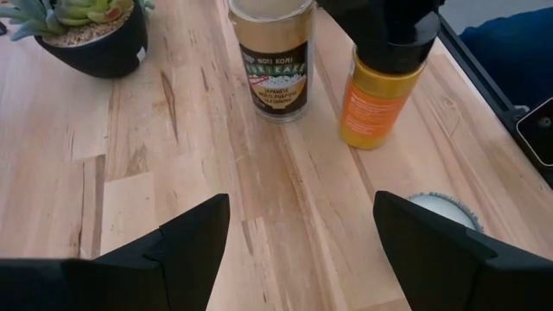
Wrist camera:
Input: How far into the scene is the brown-labelled jar at column 272, row 60, counting from the camera in meters? A rough figure will do.
Output: 0.20 metres.
Input: how far away is the spot at column 529, row 106 from the camera in this shot
[meters] A rough figure will do.
Output: 0.56 metres.
Input: Distance of the spot at column 54, row 160 from the lens in meters? A rough figure will do.
Output: 0.27 metres.
Input: Determine the distance from the spot at column 76, row 63 to the brown-labelled jar at column 272, row 60. [meters] A rough figure will do.
Output: 0.21 metres.
Input: Work out whether the spot at column 392, row 254 or the spot at column 278, row 66 is the more distant one.
Output: The spot at column 278, row 66.
Input: Looking at this photo, is the spot at column 509, row 48 farther from the camera than the spot at column 76, row 63?
Output: Yes.
Input: Quick one: depth of the spot at column 480, row 136 in meters? A rough figure will do.
Output: 0.25 metres.
